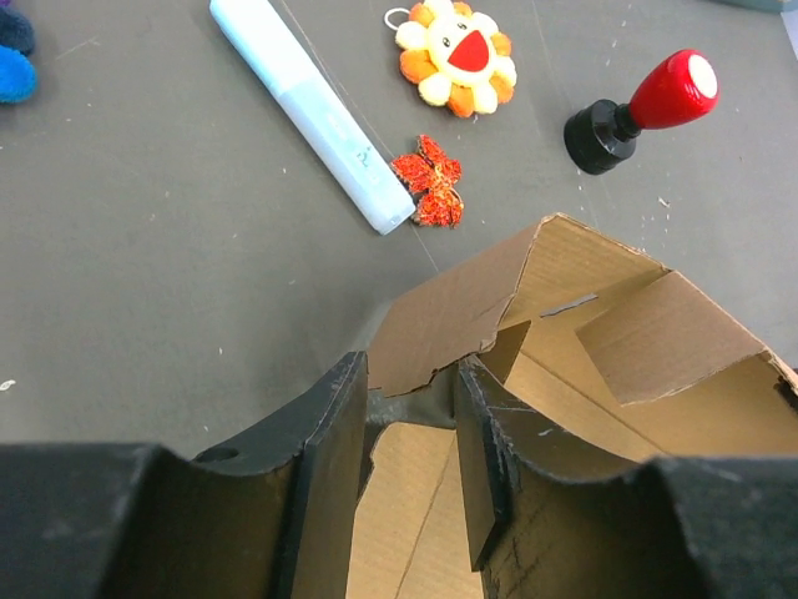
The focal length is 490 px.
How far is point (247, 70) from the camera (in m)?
0.21
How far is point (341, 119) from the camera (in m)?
0.21
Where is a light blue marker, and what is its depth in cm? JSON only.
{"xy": [251, 24], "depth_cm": 19.5}
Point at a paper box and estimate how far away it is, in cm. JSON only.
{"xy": [596, 333], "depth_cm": 16.9}
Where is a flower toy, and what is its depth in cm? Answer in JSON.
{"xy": [455, 56], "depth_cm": 24.3}
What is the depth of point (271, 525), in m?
0.05
